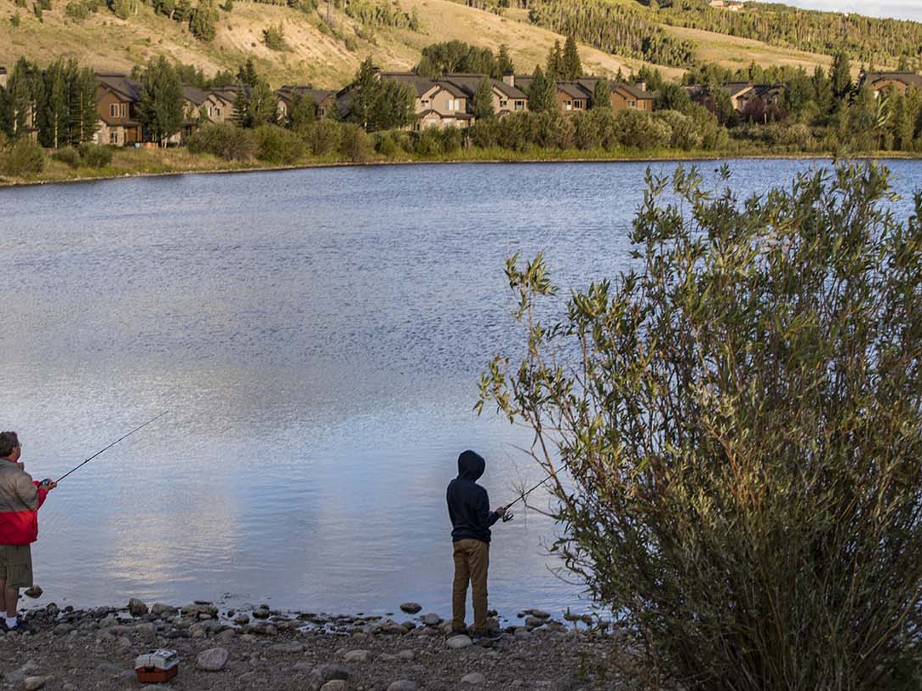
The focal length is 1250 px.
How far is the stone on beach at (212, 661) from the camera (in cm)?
1046.1
